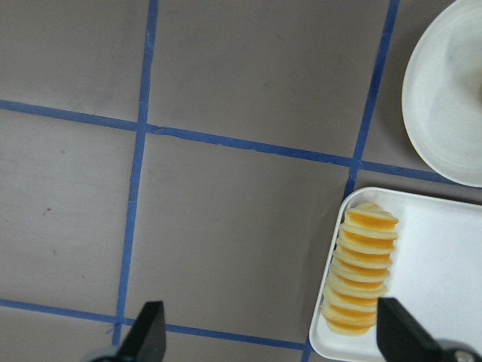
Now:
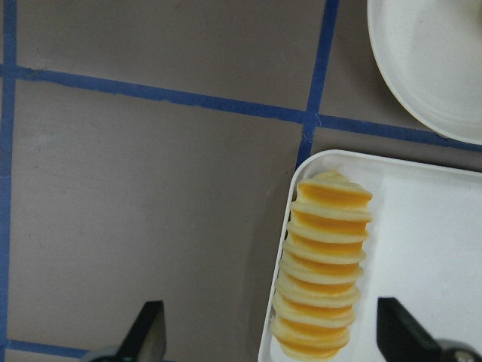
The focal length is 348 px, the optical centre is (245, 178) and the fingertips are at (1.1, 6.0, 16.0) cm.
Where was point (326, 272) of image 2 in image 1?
[365, 274]
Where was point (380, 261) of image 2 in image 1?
[401, 266]
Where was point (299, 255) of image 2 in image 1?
[346, 261]
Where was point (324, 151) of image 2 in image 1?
[365, 188]
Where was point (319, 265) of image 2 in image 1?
[360, 268]
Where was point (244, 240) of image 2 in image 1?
[302, 249]
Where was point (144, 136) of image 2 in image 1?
[234, 174]
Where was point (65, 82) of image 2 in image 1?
[181, 136]
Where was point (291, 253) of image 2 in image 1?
[340, 260]
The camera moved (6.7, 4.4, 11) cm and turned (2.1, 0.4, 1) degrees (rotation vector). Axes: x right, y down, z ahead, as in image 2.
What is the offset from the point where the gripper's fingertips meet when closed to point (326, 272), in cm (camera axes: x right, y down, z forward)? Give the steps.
Same point in image 1: (365, 274)
Lens distortion: small
Without the rotation = (365, 274) rotated by (-2.1, -0.4, -1) degrees = (365, 286)
Disparity in x = 365 - 326 = 39 px
Pixels from centre = 365 - 245 = 120 px
Depth = (focal length * move right - pixels from centre * move ahead) / disparity = (348 * 6.7 - 120 * 11) / 39 = (2331.6 - 1320) / 39 = 1011.6 / 39 = 25.9 cm
Right of the camera = (x - centre x) * depth / focal length = (326 - 245) * 25.9 / 348 = 6.0 cm
Down from the camera = (y - centre y) * depth / focal length = (272 - 178) * 25.9 / 348 = 7.0 cm
From the fingertips = (right, down, depth) - fingertips = (6.0, 7.0, 25.9) - (1.1, 6.0, 16.0) = (4.9, 1.0, 9.9) cm
Between the fingers? no
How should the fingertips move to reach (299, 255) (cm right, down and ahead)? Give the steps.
Same point in image 1: (346, 261)
Lens distortion: small
Without the rotation = (346, 261) rotated by (-2.1, -0.4, -1) degrees = (346, 273)
Disparity in x = 346 - 299 = 47 px
Pixels from centre = 346 - 245 = 101 px
Depth = (focal length * move right - pixels from centre * move ahead) / disparity = (348 * 6.7 - 101 * 11) / 47 = (2331.6 - 1111) / 47 = 1220.6 / 47 = 26.0 cm
Right of the camera = (x - centre x) * depth / focal length = (299 - 245) * 26.0 / 348 = 4.0 cm
Down from the camera = (y - centre y) * depth / focal length = (255 - 178) * 26.0 / 348 = 5.8 cm
From the fingertips = (right, down, depth) - fingertips = (4.0, 5.8, 26.0) - (1.1, 6.0, 16.0) = (2.9, -0.2, 10.0) cm
Between the fingers? no
